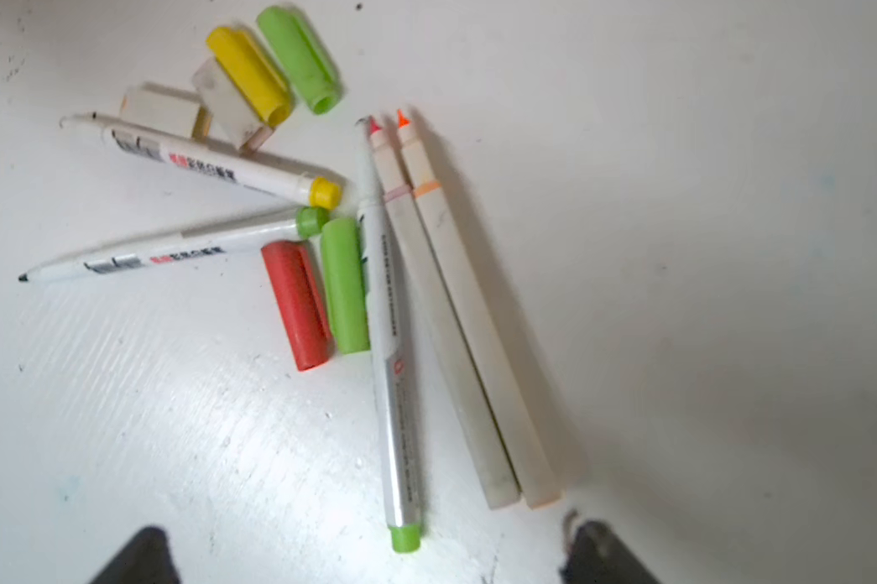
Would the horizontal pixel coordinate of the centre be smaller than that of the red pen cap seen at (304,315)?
No.
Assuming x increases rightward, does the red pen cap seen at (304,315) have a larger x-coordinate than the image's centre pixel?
No.
